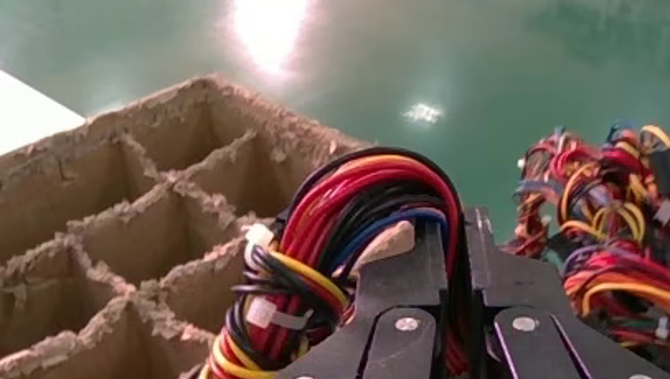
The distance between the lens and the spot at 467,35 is 3.39 m.
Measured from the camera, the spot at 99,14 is 3.36 m away.
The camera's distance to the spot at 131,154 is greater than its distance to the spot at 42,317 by 0.10 m.
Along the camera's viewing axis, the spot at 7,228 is 0.55 m out.
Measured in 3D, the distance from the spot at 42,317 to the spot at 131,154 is 0.15 m.
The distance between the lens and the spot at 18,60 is 2.98 m.
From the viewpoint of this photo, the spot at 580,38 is 3.44 m away.
